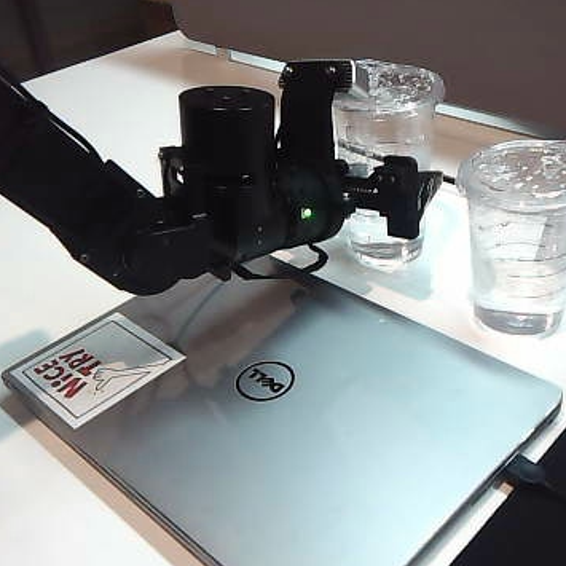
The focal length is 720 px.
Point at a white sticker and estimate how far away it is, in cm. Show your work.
Pixel: (112, 357)
Endpoints: (40, 401), (149, 333)
Size in the image = √((149 - 40)² + (401 - 333)²) = 128 px
True size ≈ 9.1 cm
Depth = focal length × true size / size in the image = 720 × 9.1 / 128 = 51.2 cm
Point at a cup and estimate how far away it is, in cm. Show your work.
Pixel: (526, 187)
Endpoints: (530, 141), (530, 334)
Size in the image = 334 - 141 = 193 px
True size ≈ 13.6 cm
Depth = focal length × true size / size in the image = 720 × 13.6 / 193 = 50.7 cm
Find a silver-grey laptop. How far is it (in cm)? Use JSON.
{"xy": [321, 429], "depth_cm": 45.6}
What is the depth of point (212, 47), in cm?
115.2
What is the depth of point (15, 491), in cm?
46.0
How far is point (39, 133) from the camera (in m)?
0.390
